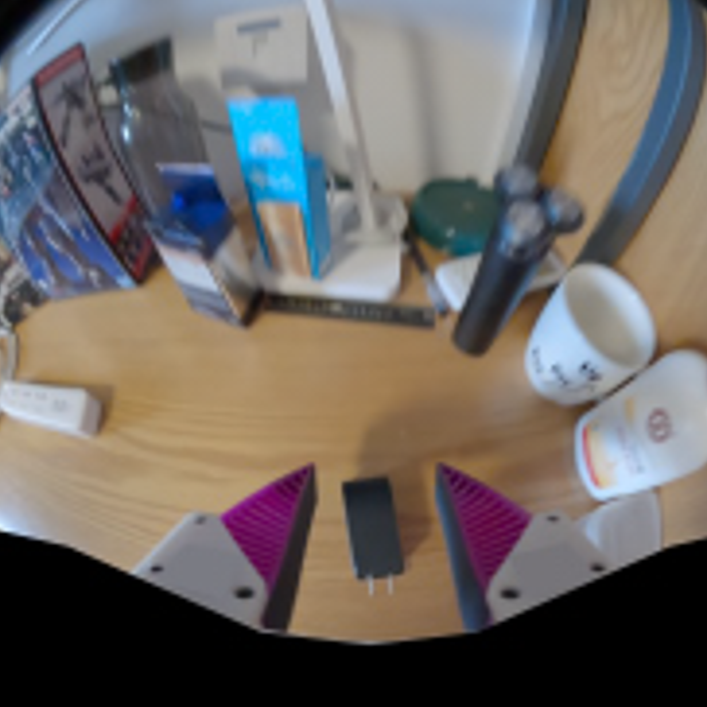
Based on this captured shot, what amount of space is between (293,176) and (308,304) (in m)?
0.129

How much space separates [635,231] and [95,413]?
51.1cm

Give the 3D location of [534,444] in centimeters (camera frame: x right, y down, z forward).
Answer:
(14.6, 7.7, 24.3)

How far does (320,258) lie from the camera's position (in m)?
0.278

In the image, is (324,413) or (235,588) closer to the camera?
(235,588)

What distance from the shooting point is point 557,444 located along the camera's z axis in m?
0.241

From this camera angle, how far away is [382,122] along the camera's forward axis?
329 millimetres

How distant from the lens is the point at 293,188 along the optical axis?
0.210 meters

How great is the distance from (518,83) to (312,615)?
55.6 cm

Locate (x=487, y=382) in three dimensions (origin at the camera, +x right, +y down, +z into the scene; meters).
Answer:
(0.112, 0.025, 0.271)

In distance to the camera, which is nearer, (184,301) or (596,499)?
(596,499)

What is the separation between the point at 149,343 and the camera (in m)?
0.297

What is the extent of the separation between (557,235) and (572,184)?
0.690 feet

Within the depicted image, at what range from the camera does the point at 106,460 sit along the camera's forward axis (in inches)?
9.41

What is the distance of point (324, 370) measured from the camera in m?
0.281

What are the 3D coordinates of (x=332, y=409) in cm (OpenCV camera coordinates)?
(-1.7, 4.4, 26.4)

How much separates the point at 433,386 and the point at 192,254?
0.212 meters

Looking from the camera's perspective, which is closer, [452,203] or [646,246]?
[646,246]

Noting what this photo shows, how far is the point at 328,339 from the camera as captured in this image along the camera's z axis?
294mm

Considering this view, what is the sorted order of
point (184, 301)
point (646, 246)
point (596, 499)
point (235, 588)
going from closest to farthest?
point (235, 588), point (646, 246), point (596, 499), point (184, 301)

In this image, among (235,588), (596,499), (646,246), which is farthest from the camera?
(596,499)

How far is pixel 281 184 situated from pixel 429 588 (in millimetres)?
303

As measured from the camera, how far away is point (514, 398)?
0.263m
